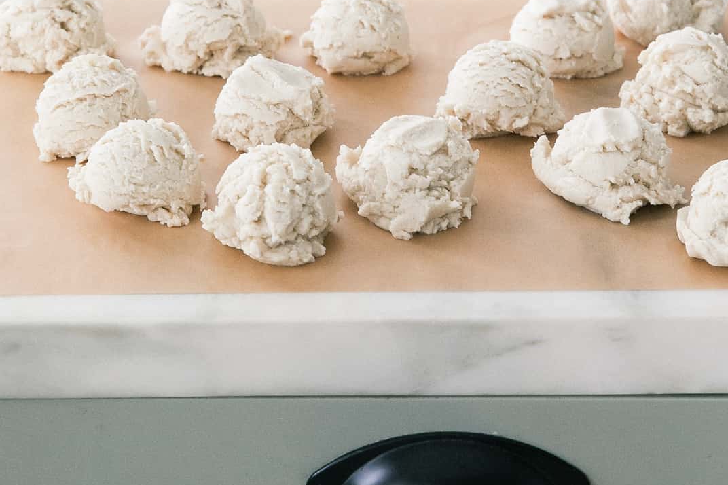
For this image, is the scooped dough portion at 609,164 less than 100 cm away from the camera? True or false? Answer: true
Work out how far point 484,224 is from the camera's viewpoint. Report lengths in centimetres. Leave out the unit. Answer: 69.4
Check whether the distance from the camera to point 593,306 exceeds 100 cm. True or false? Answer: false
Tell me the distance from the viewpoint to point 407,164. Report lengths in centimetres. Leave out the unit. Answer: 68.8
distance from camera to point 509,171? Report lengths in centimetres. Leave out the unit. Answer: 72.7
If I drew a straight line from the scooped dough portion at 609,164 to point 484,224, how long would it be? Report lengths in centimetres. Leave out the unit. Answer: 5.2
